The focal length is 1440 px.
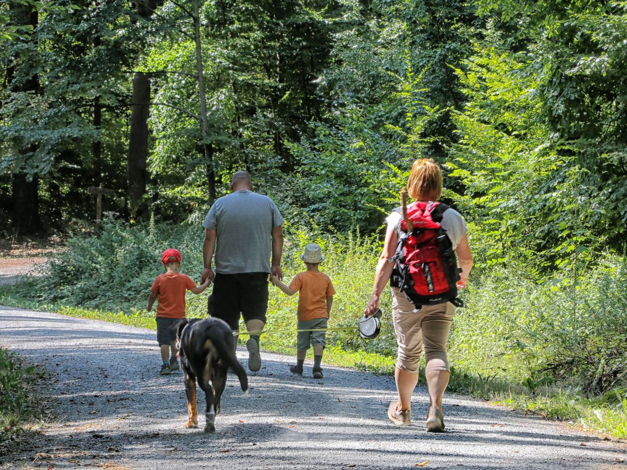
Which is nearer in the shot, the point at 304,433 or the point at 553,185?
the point at 304,433

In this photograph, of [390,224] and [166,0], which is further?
[166,0]

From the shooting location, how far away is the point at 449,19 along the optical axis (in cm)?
4833

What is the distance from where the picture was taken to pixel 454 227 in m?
10.6

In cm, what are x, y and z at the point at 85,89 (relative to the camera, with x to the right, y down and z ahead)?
(-752, -481, 4735)

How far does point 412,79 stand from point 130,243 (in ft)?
34.4

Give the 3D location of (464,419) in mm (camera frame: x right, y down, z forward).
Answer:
(1365, 1672, 13021)

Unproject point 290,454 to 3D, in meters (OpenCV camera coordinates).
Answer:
(-0.16, 1.53, 10.04)

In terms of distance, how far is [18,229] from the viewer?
7300 centimetres

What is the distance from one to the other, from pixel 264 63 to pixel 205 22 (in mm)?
6129

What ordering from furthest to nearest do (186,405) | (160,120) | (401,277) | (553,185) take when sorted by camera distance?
(160,120), (553,185), (186,405), (401,277)

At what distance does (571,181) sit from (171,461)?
18.0 m

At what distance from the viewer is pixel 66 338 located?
2470 centimetres

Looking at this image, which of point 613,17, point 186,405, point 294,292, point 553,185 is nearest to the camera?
point 186,405

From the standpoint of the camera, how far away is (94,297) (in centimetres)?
4191

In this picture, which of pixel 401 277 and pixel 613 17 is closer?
pixel 401 277

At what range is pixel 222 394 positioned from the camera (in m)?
14.9

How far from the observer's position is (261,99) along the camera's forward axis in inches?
2428

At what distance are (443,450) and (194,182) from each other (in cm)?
4610

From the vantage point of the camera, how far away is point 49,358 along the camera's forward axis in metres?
20.4

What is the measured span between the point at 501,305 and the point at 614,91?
5966 mm

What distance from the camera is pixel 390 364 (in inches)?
817

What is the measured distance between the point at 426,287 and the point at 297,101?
52602mm
